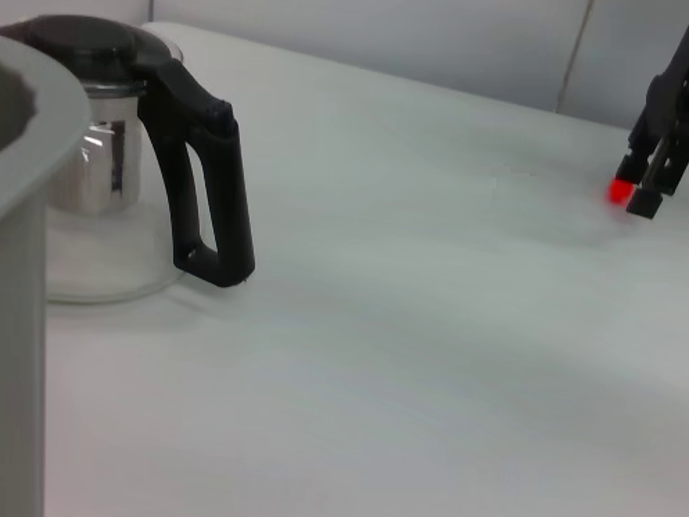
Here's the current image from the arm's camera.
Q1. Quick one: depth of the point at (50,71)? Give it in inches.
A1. 6.7 in.

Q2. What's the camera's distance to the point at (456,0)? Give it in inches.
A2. 28.6 in.

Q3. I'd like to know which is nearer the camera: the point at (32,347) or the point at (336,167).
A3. The point at (32,347).

